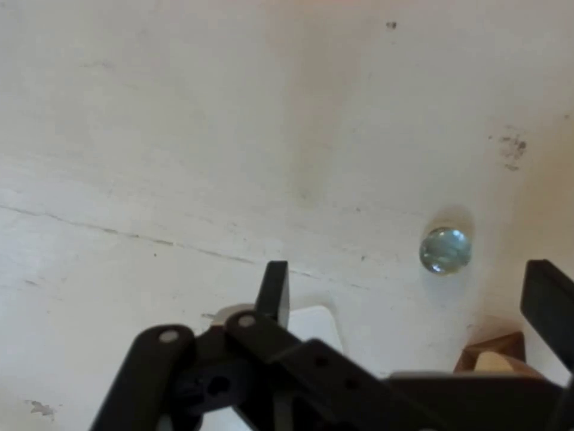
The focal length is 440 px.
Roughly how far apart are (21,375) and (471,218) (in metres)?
0.21

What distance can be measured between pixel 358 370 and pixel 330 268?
8.9cm

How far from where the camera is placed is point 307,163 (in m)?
0.16

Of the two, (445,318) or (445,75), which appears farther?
(445,318)

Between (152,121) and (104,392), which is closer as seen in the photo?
(152,121)

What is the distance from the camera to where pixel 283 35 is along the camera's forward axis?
14.9 cm

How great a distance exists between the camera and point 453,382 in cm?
9.1

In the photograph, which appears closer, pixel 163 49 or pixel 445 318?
pixel 163 49

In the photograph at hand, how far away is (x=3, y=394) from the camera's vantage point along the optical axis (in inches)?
8.52

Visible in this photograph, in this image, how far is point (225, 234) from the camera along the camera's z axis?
6.93 inches

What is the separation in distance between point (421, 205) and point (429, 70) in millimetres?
49

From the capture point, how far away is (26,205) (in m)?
0.18

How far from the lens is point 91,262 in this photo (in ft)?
0.61

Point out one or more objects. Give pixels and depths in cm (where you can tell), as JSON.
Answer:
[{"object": "clear glass marble", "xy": [446, 252]}, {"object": "brown faceted block", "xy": [502, 343], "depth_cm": 17.3}]

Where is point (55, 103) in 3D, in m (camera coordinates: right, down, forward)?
(-0.083, -0.040, 0.167)

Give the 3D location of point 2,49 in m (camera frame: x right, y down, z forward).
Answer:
(-0.098, -0.058, 0.163)

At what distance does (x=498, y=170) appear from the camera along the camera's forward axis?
155 mm

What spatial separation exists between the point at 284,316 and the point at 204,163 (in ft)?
0.21
